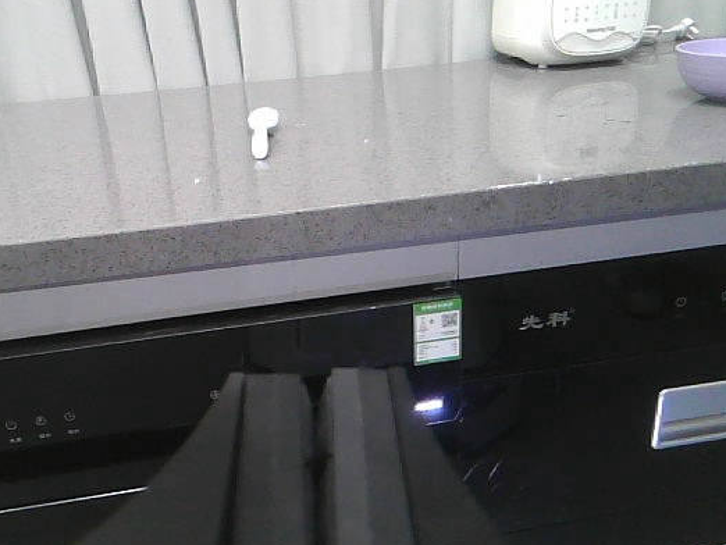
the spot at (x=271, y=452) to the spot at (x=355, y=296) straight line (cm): 51.9
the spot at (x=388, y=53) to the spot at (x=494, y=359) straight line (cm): 66.3
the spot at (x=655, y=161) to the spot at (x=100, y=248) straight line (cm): 48.0
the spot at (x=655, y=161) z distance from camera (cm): 62.2
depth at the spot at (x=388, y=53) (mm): 1148
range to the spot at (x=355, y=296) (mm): 615
